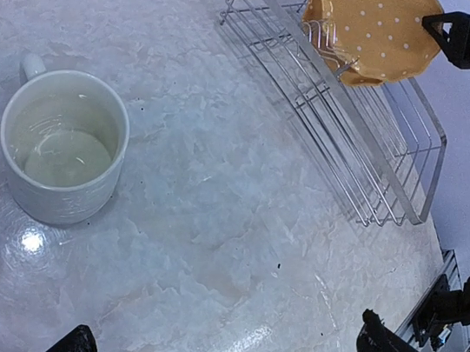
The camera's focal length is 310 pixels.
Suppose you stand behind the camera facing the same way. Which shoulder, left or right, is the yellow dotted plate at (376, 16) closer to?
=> right
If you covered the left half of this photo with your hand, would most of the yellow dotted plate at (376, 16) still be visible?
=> yes
